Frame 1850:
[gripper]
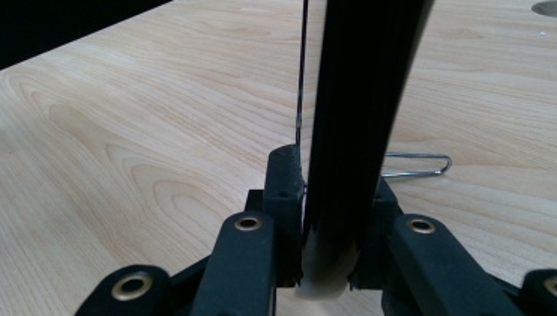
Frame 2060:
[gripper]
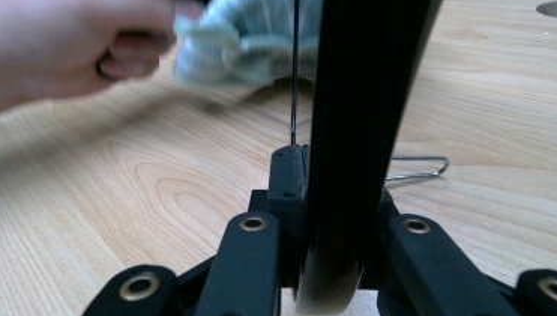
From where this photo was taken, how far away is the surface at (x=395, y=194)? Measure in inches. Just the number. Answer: 6.8
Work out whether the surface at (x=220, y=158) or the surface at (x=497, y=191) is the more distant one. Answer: surface at (x=220, y=158)
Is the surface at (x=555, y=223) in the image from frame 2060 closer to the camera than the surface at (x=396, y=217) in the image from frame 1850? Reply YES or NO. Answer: NO.
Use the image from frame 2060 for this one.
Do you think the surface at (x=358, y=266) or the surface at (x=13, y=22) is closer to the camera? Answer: surface at (x=358, y=266)
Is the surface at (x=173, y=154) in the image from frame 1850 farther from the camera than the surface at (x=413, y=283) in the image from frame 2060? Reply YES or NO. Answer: YES.
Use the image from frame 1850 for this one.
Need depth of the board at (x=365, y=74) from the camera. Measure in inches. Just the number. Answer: 2.0
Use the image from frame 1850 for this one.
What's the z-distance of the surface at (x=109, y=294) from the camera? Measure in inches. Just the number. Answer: 2.3
